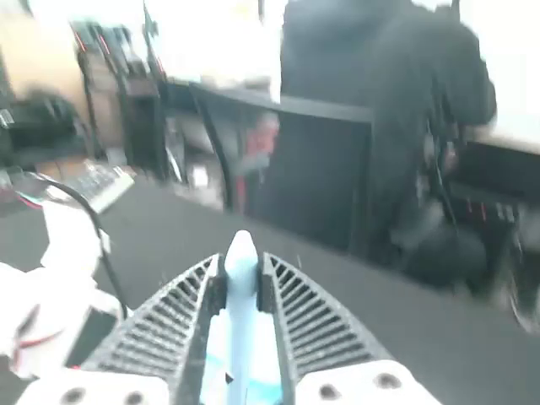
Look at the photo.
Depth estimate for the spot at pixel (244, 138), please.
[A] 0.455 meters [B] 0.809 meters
[B] 0.809 meters
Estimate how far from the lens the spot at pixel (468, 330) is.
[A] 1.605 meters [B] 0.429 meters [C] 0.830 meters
[B] 0.429 meters
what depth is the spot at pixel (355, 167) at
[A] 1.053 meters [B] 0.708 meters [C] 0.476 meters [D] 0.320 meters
[B] 0.708 meters
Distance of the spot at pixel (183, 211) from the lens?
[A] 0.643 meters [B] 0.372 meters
[A] 0.643 meters
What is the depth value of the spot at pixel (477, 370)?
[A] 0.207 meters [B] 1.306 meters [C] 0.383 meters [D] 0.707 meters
[C] 0.383 meters
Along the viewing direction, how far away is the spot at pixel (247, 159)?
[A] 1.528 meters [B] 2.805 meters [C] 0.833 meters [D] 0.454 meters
[C] 0.833 meters
